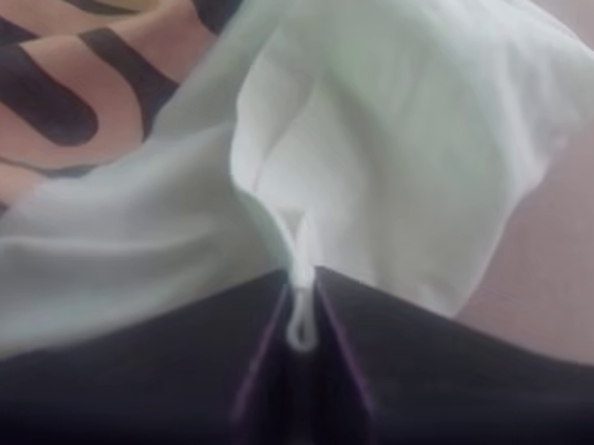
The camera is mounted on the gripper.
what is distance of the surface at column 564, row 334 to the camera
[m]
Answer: 0.181 meters
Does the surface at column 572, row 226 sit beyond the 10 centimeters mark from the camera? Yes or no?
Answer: Yes
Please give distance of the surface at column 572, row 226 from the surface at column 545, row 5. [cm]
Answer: 9.5 centimeters
